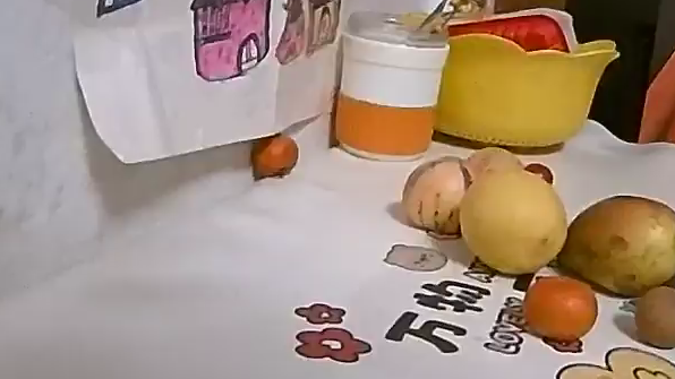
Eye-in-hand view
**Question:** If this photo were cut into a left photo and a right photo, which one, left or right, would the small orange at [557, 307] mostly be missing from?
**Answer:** Left.

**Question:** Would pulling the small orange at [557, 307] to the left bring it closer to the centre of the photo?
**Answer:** Yes.

